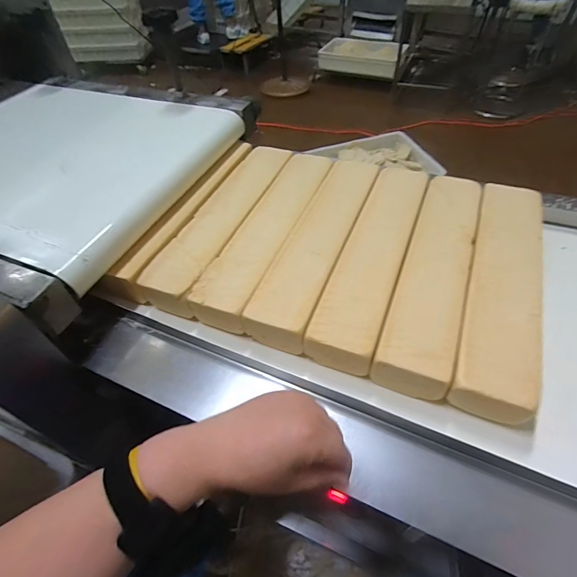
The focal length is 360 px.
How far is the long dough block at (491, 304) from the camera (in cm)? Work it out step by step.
Edge pixels: (529, 190), (488, 420)
Real size ~ 29.4 cm
Apparent size = sqrt((529 - 488)**2 + (420 - 190)**2) = 234 px
Depth = focal length * real size / apparent size = 360 * 29.4 / 234 = 45.2 cm
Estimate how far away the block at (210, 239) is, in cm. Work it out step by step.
Edge pixels: (259, 146), (160, 309)
Real size ~ 30.5 cm
Apparent size = sqrt((259 - 160)**2 + (309 - 146)**2) = 191 px
Depth = focal length * real size / apparent size = 360 * 30.5 / 191 = 57.5 cm
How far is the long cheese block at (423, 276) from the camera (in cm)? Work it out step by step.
Edge pixels: (459, 178), (404, 395)
Real size ~ 29.7 cm
Apparent size = sqrt((459 - 404)**2 + (395 - 178)**2) = 224 px
Depth = focal length * real size / apparent size = 360 * 29.7 / 224 = 47.7 cm
